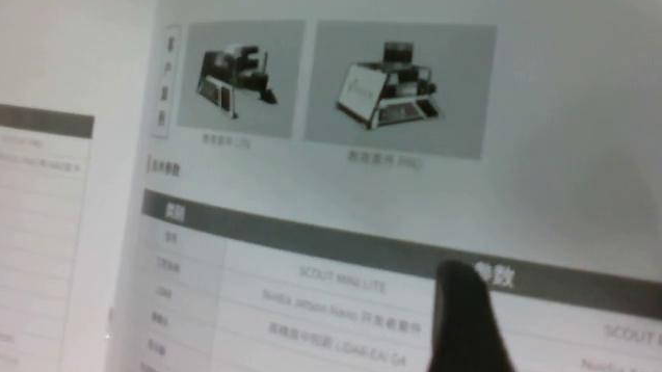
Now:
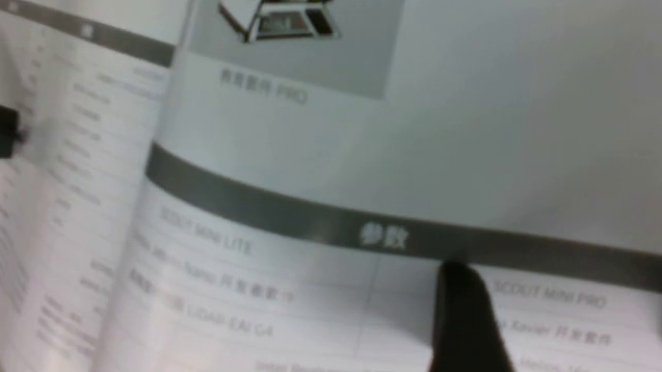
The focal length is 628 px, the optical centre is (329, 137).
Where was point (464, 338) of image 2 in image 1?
on the gripper
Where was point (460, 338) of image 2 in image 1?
on the gripper
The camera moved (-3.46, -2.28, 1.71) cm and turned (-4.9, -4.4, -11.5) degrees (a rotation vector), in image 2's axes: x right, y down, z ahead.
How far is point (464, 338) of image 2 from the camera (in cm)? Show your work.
In image 1: it moves with the camera, so can't triangulate
Depth ~ 8.6 cm
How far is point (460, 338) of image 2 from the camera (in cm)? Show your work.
In image 1: it moves with the camera, so can't triangulate
Depth ~ 8.7 cm
